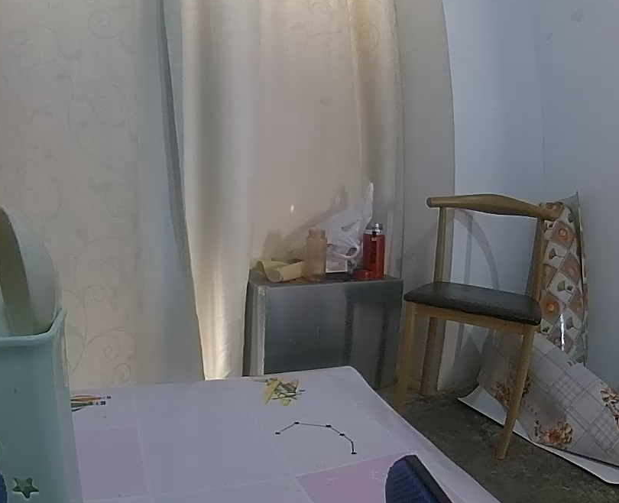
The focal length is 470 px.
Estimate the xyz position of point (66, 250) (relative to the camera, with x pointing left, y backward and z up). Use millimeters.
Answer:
(653, -1146, 19)

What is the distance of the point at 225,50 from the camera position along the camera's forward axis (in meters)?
1.404

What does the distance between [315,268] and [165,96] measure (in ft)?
2.397

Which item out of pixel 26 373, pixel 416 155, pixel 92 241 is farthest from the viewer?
pixel 416 155

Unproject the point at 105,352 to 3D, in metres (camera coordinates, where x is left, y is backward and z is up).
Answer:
(0.574, -1.212, -0.281)

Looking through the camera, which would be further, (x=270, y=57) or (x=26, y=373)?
(x=270, y=57)

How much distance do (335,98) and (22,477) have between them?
172.7 centimetres

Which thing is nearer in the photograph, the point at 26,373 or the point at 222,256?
the point at 26,373

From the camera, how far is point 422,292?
4.628 ft

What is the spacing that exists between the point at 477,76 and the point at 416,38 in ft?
0.889

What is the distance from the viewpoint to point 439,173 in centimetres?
166.0

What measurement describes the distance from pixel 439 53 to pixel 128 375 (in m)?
1.559

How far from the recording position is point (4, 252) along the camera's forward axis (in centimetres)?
13.8

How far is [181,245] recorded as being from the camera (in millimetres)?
1345

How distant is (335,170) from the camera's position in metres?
1.703

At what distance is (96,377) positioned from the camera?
119.6 cm

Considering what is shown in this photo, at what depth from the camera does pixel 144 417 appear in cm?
34.8
